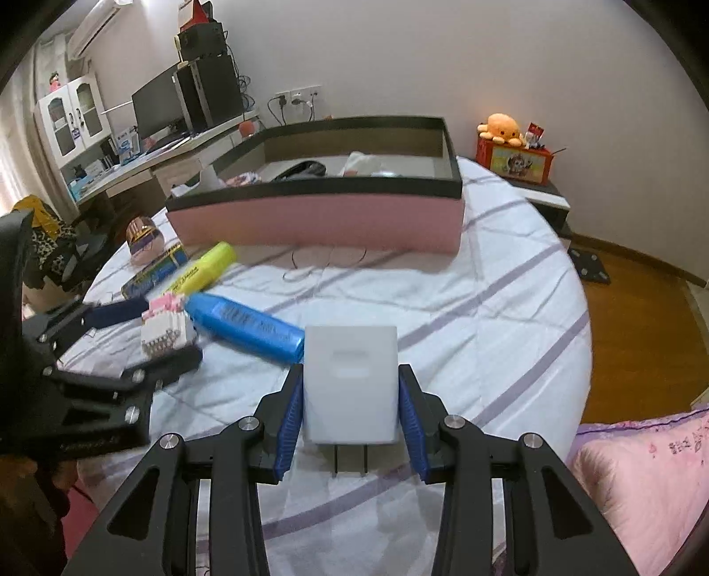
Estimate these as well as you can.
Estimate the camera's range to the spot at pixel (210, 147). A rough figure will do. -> Looks like 89cm.
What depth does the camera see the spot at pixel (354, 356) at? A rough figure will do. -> 11cm.
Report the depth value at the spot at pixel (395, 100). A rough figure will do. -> The spot at pixel (395, 100) sits about 97cm away.
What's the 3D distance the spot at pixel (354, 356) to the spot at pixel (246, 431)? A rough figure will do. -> Just about 5cm.
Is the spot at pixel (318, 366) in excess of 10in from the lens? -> nope
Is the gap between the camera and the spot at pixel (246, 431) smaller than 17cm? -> yep
